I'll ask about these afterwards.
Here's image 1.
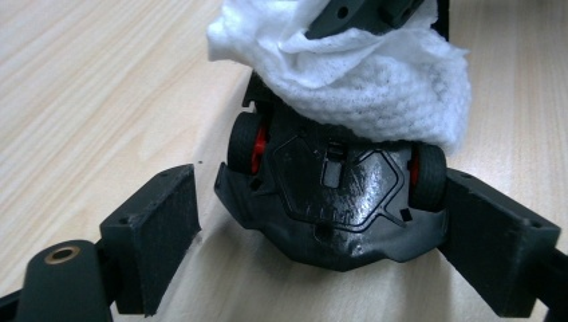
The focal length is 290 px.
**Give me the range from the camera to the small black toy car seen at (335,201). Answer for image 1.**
I'd say 3.0 in.

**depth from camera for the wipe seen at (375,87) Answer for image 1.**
Looks like 3.1 in.

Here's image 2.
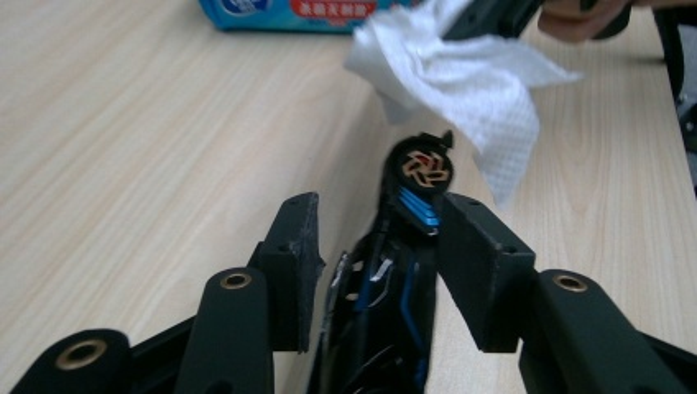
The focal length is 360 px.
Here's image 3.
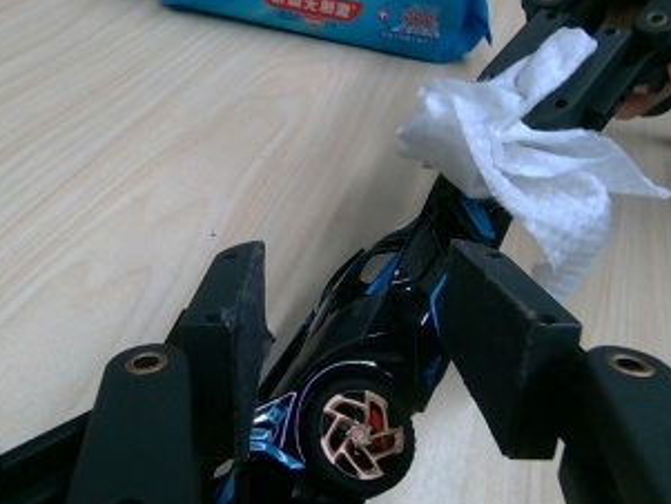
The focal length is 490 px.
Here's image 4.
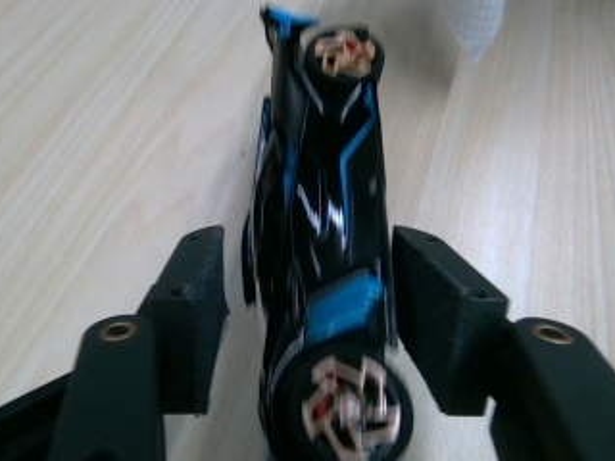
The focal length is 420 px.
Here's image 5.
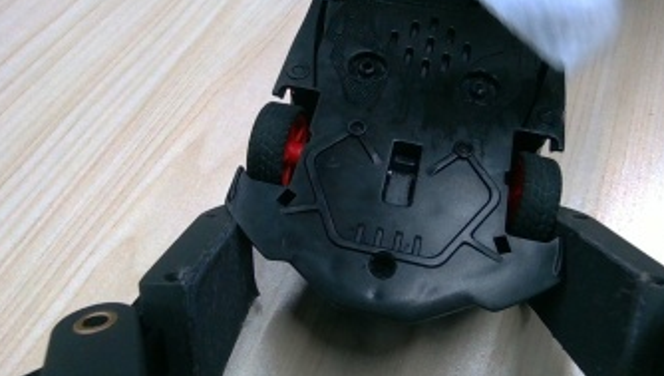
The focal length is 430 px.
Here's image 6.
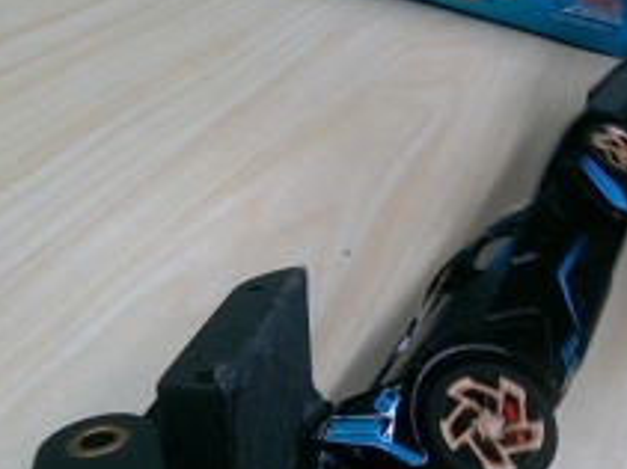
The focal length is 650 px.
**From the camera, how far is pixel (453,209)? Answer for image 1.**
I'd say 3.0 in.

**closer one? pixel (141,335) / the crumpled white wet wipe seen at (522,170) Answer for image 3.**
The crumpled white wet wipe seen at (522,170) is closer to the camera.

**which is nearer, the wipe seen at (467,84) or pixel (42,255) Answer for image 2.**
The closer one is the wipe seen at (467,84).

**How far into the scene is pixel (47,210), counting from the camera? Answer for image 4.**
Around 6.6 in.

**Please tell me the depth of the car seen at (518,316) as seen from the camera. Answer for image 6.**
It's roughly 4.7 in from the lens.

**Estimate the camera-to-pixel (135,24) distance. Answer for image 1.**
The camera is 7.0 in from pixel (135,24).

